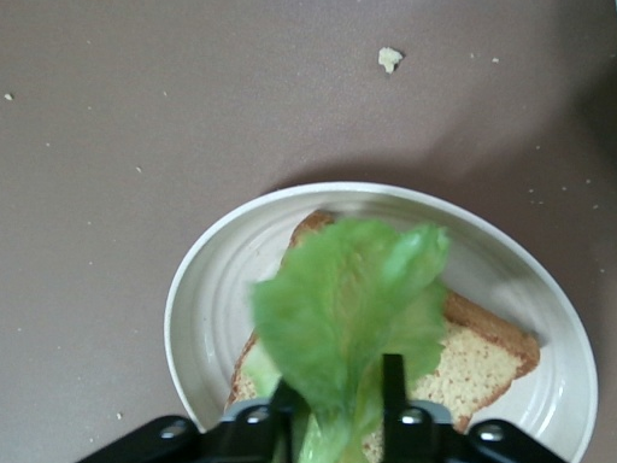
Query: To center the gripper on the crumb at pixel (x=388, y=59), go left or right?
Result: right
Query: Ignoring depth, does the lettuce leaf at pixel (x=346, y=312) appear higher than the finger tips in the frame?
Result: yep
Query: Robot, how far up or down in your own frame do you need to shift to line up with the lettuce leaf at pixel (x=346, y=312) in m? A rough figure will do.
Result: up by 0.03 m
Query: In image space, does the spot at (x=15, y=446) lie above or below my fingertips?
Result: below
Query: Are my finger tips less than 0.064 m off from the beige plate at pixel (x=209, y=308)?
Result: nope
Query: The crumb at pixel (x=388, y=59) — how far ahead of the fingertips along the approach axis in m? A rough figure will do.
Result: 0.03 m
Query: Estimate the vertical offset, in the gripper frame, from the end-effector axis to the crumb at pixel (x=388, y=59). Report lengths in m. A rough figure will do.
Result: up by 0.12 m
